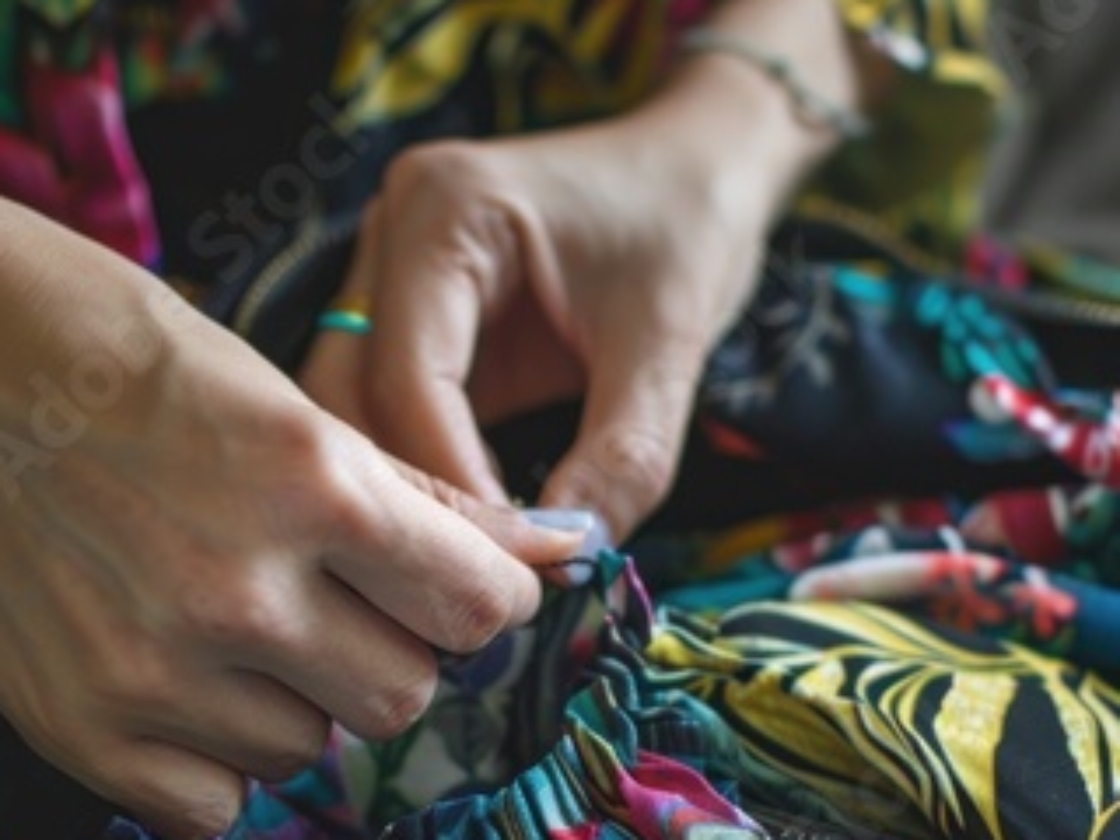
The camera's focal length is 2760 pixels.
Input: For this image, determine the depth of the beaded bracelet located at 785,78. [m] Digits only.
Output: 0.802
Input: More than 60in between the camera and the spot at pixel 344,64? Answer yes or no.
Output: No
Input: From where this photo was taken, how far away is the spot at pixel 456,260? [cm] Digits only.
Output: 72.2
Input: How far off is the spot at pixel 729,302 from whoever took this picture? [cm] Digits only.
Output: 76.0
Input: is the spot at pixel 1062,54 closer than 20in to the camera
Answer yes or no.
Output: No
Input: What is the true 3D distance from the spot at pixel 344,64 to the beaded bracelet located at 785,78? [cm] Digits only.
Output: 13.1
